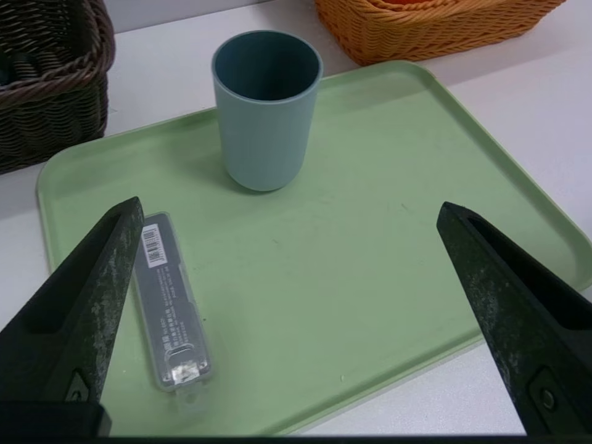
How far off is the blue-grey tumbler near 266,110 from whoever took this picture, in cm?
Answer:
24.0 cm
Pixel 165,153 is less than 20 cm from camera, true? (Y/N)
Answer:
N
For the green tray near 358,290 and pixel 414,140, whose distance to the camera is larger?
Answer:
pixel 414,140
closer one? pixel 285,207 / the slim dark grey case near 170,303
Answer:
the slim dark grey case near 170,303
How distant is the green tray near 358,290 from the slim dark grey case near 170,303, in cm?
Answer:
13.3 cm
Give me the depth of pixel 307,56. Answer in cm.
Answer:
27.0 cm
